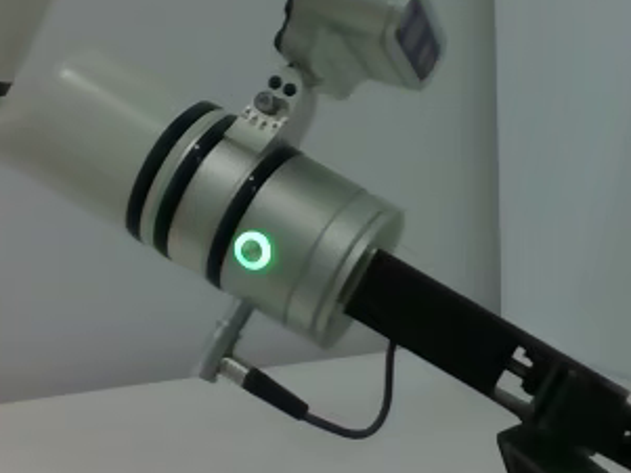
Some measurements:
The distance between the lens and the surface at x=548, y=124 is 86.5 centimeters.
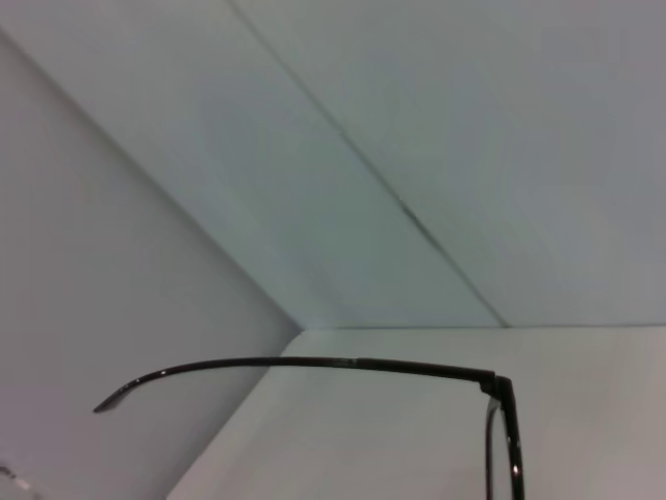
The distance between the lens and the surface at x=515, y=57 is 37.3 centimeters.
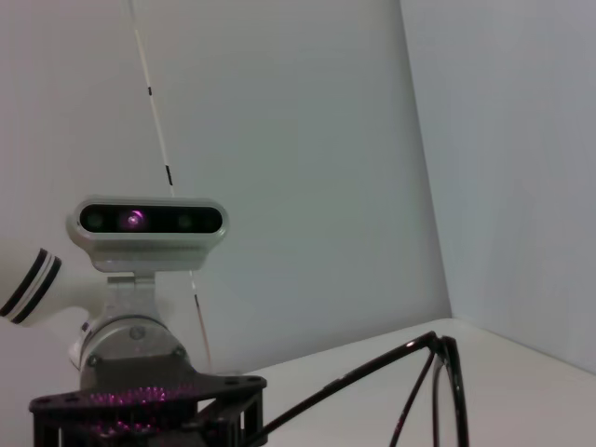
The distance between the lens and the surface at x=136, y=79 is 69.8 centimeters.
